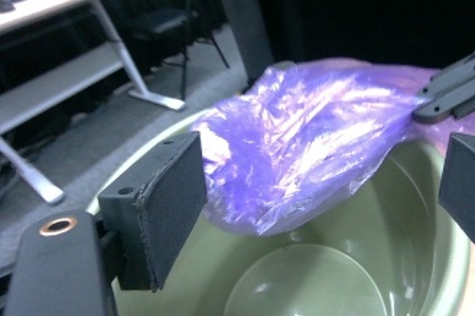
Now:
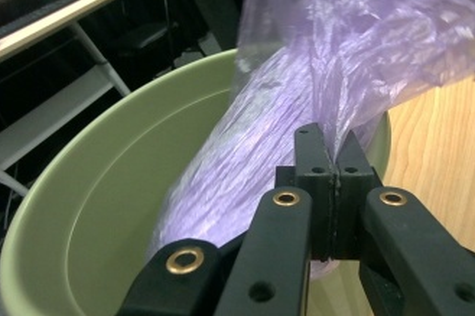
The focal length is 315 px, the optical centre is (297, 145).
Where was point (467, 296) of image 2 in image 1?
on the gripper
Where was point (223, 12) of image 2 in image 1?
[246, 12]
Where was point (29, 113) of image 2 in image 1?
[33, 80]
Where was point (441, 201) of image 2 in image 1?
hidden
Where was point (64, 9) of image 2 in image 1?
out of view
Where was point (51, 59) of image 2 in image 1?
[64, 30]
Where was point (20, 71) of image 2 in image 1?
[31, 37]
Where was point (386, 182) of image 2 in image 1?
hidden
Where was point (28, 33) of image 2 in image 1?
[48, 3]
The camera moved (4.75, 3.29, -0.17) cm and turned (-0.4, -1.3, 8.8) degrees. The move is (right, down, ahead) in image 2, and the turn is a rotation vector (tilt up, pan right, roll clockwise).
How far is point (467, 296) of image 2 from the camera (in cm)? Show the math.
Same point in image 1: it moves with the camera, so can't triangulate
Depth by eye ≈ 4.9 cm
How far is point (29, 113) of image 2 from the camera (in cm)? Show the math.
Same point in image 1: (33, 80)
Lens distortion: small
Corrected for the turn = (33, 80) rotated by (0.4, 1.3, -8.8) degrees = (38, 119)
Shift in x = 38 - 29 = 9 px, too small to triangulate
Depth by eye ≈ 159.8 cm
